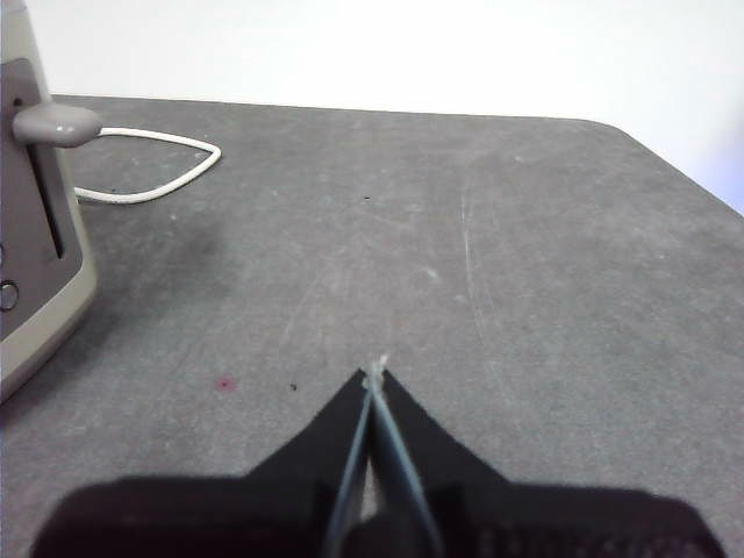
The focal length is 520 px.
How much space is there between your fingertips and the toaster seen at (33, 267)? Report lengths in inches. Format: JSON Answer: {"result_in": 8.0}
